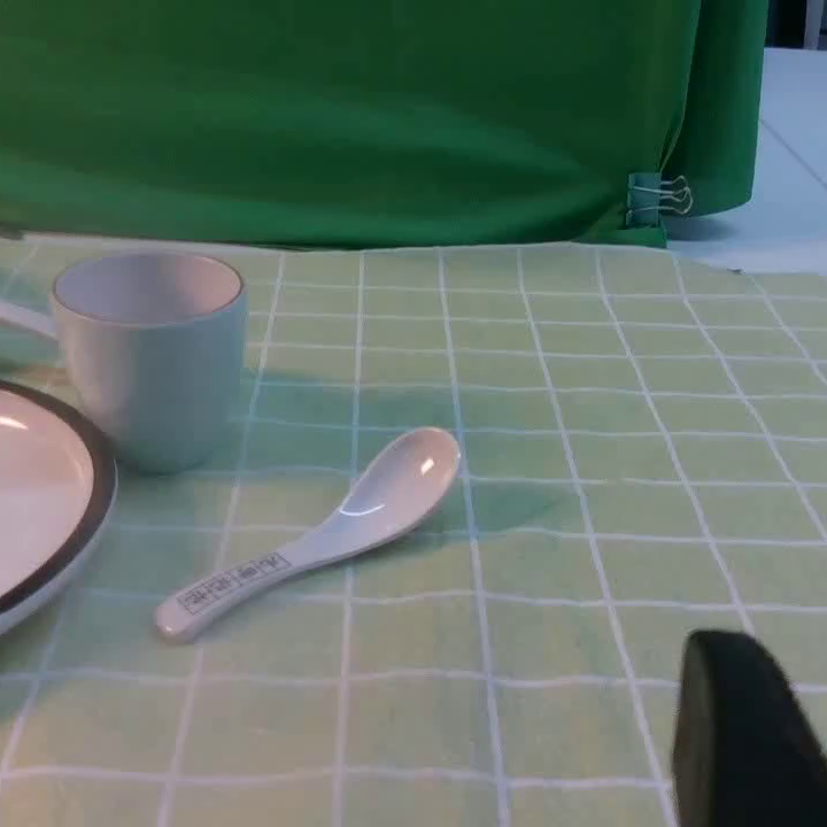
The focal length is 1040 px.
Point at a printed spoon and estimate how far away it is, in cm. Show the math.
Location: (324, 533)
Endpoints: (182, 640), (459, 445)
Apparent size = sqrt((459 - 182)^2 + (640 - 445)^2) = 339 px
Actual size ≈ 13.1 cm
Distance = focal length * actual size / apparent size = 1040 * 13.1 / 339 = 40.2 cm
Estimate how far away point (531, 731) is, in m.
0.33
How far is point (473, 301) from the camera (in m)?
0.59
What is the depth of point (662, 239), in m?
0.67
